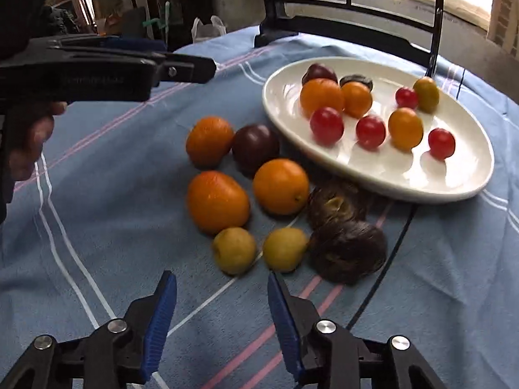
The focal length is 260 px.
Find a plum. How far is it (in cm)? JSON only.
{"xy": [255, 149], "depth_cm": 19.2}
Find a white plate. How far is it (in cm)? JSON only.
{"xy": [432, 184], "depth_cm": 16.5}
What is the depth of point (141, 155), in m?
0.249
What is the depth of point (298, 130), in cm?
22.9
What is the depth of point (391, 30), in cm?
70.7
